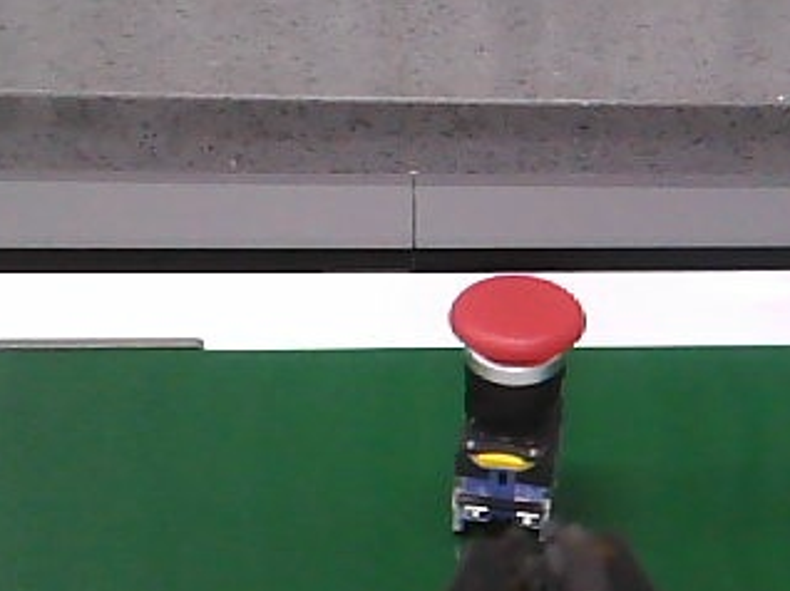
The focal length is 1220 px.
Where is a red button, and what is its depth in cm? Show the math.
Position in the image: (515, 319)
Opposite edges: (450, 321), (585, 321)
Apparent size = 585 - 450 = 135 px
Real size ≈ 3.8 cm
Depth = focal length * real size / apparent size = 1220 * 3.8 / 135 = 34.3 cm
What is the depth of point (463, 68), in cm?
59.3
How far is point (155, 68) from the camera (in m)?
0.574
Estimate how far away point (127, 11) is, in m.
0.629
